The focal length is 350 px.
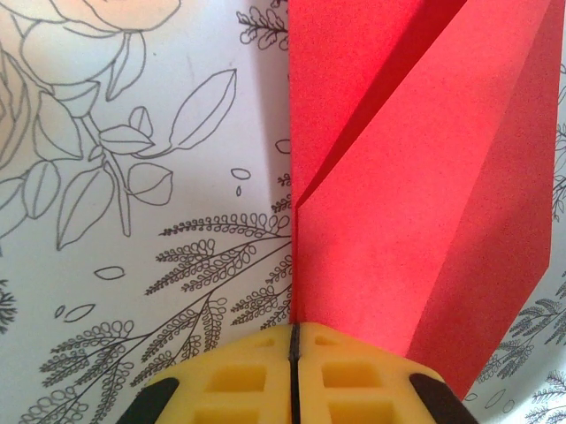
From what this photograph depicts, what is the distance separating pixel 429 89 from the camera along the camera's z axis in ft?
0.288

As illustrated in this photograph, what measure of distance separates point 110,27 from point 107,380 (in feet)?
0.241

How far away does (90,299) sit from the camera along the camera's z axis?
71 millimetres

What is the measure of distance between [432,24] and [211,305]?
87mm

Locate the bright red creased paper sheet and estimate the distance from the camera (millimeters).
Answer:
(398,203), 92 millimeters

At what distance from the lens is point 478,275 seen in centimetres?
11.4

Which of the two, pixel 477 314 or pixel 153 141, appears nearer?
pixel 153 141

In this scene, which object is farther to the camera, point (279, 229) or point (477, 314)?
point (477, 314)

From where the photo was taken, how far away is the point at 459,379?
0.399ft

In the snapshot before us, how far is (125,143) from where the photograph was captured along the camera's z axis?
2.67 inches

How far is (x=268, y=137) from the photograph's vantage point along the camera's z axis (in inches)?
3.08

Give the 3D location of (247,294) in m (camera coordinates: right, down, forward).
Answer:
(-0.010, 0.020, 0.085)

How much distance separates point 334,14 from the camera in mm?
75

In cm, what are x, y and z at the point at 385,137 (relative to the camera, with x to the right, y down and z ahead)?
(2.5, -1.9, 8.6)

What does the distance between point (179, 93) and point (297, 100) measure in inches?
1.00

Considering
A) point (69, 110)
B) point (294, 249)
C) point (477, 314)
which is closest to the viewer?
point (69, 110)

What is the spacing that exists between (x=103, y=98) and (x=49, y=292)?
0.131 feet

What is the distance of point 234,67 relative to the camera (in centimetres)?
7.2
